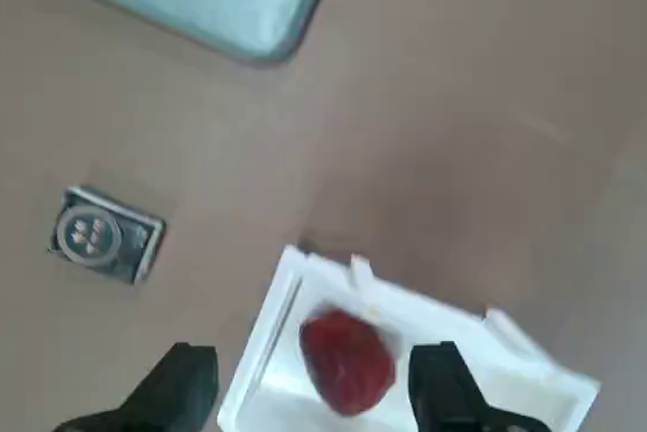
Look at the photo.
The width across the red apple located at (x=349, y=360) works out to 2.5 inches.
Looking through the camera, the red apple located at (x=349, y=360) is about 13.2 inches away.
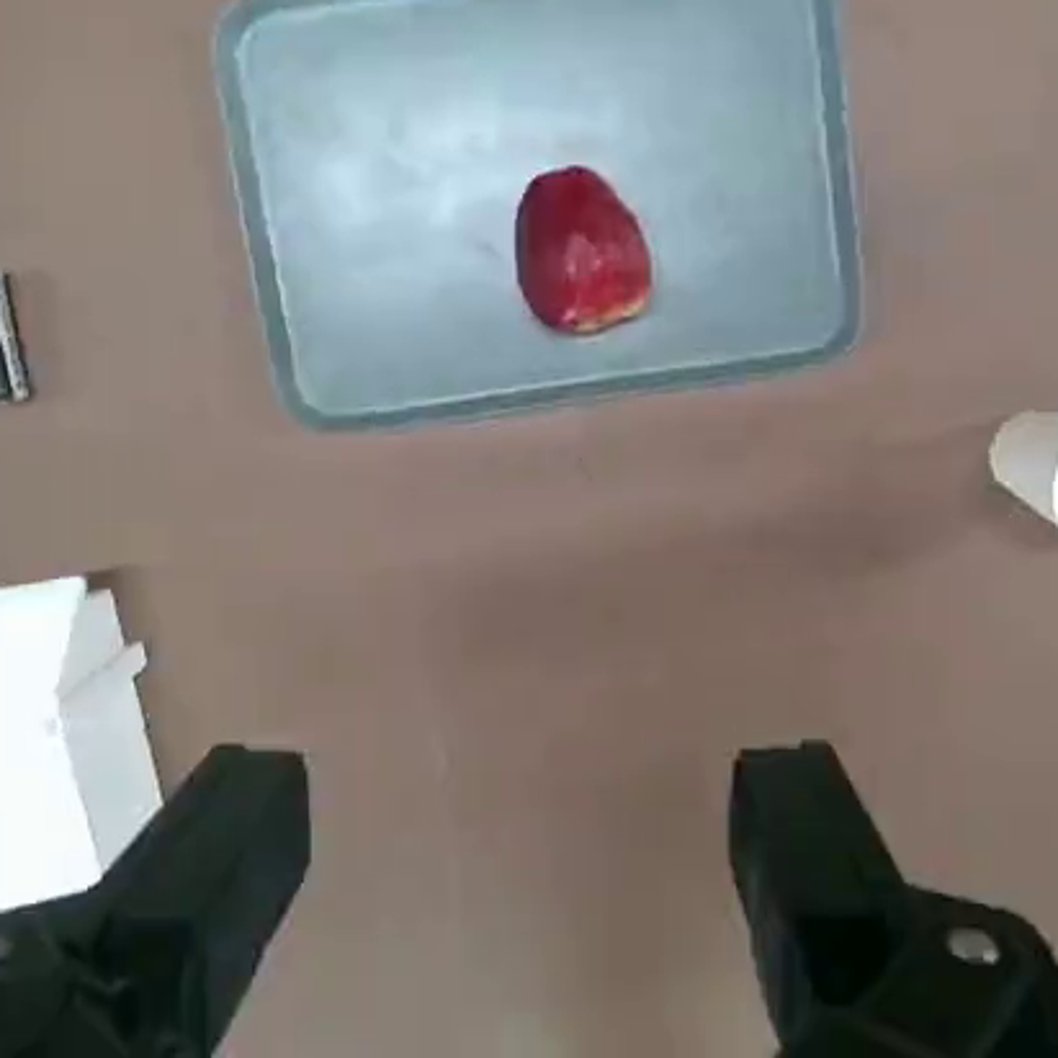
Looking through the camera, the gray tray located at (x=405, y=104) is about 22.3 inches away.
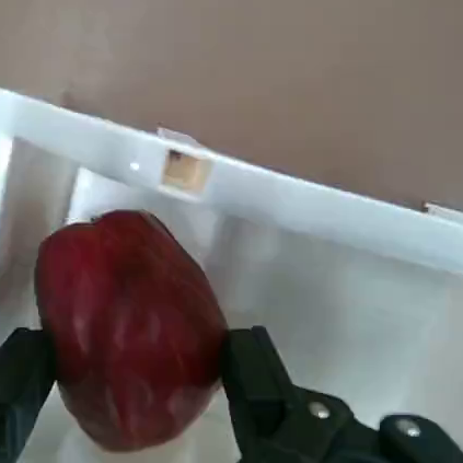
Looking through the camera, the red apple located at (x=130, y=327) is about 4.7 inches away.
